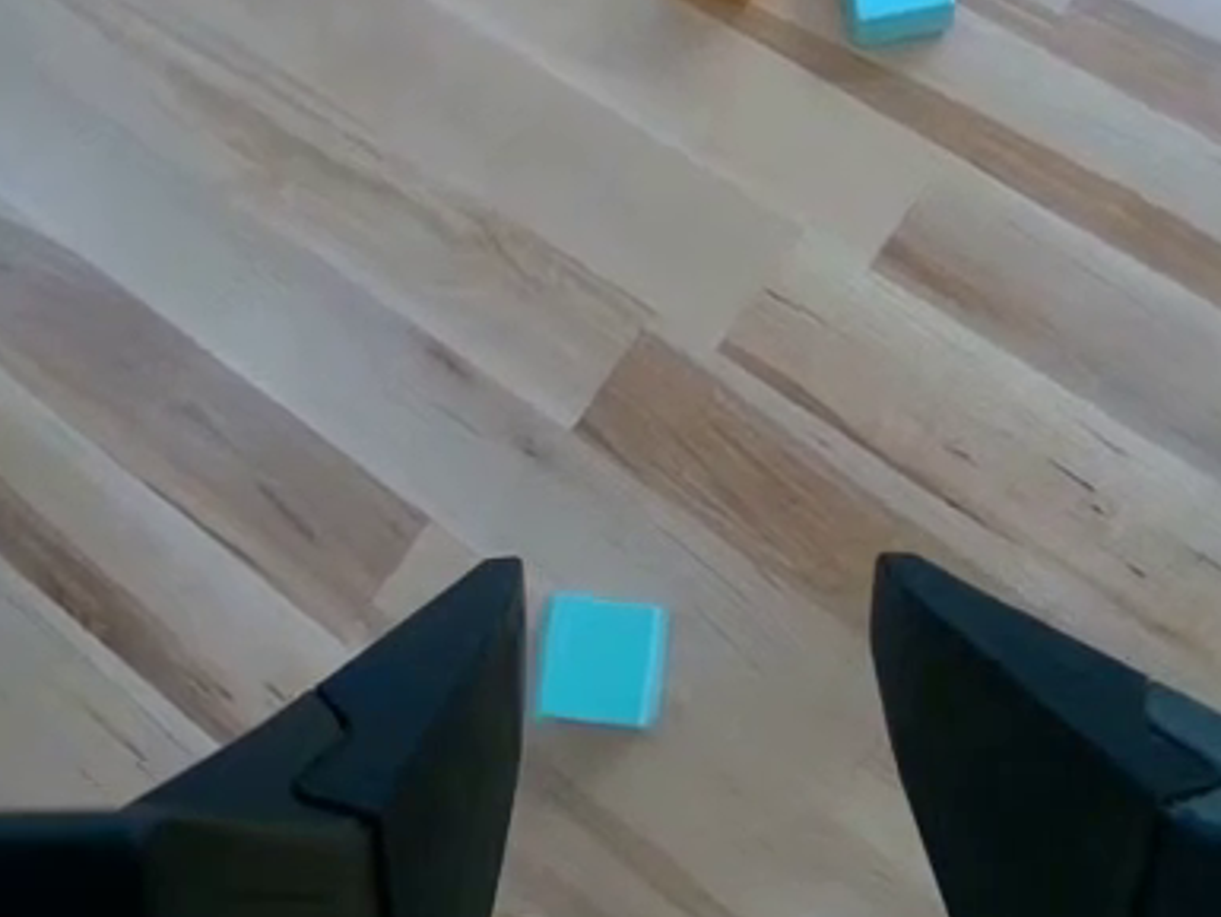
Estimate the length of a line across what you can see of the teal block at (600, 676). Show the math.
Actual size ≈ 3.2 cm
Opposite edges: (595, 726), (609, 600)
Apparent size = √((609 − 595)² + (726 − 600)²) = 127 px
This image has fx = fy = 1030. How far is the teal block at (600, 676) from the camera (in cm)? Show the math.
Distance = focal length × actual size / apparent size = 1030 × 3.2 / 127 = 26.0 cm
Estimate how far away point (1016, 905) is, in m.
0.076
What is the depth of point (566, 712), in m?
0.259
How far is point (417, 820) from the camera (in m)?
0.067
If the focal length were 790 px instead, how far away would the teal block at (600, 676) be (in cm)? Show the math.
Distance = focal length × actual size / apparent size = 790 × 3.2 / 127 = 19.9 cm
